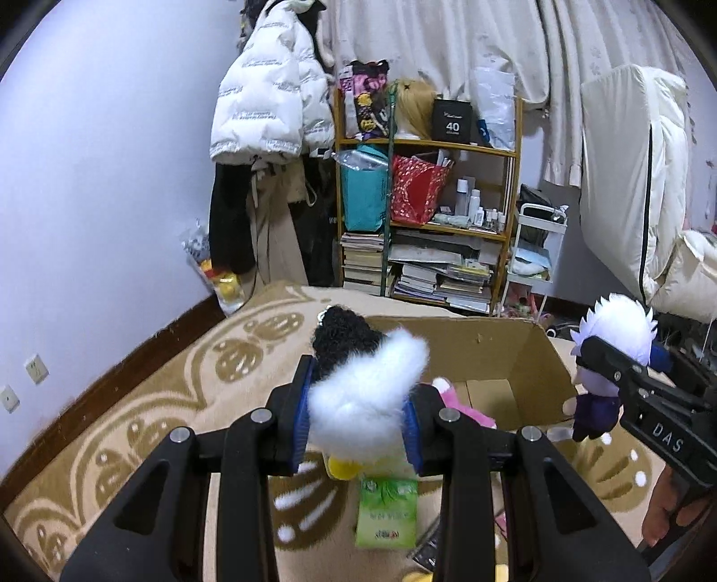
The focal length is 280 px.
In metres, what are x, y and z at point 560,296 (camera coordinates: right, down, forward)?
(1.071, 0.019, 1.150)

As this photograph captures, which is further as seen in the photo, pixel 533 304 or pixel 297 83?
pixel 533 304

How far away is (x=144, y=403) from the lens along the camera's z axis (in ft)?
1.002

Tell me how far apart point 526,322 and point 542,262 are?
0.816m

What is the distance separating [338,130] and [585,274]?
134.2cm

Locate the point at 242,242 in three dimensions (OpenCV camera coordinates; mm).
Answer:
(-440, -194, 1009)

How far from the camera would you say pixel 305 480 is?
23.5 centimetres

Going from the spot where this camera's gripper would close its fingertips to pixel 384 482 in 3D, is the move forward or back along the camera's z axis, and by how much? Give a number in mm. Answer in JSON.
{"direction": "forward", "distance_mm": 83}

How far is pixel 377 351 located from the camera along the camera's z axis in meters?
0.095

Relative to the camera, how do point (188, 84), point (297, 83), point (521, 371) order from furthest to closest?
point (188, 84) → point (297, 83) → point (521, 371)

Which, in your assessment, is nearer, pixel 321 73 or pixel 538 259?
pixel 321 73

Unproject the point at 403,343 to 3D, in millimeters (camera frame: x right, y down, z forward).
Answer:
(18, 19, 101)

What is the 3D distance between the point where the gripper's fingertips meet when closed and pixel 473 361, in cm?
24.8

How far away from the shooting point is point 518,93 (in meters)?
0.746

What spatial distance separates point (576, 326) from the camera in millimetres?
1038

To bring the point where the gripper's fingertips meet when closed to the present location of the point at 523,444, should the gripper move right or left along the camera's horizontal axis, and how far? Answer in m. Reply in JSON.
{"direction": "right", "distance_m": 0.047}

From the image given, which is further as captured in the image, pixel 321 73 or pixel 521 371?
pixel 321 73

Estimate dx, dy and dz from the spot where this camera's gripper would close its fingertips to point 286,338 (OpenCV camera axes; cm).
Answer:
(-11.3, 4.2, 31.8)

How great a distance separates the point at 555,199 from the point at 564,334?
2.044 feet

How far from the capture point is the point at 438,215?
1.027m

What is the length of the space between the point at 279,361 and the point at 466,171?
1.126m

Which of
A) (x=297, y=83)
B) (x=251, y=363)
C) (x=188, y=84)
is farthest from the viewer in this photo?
(x=188, y=84)

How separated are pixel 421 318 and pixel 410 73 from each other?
113.2cm

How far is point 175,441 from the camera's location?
0.057 m

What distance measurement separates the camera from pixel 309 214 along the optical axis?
1167mm

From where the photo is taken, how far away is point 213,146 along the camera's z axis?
659mm

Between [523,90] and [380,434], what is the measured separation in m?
1.269
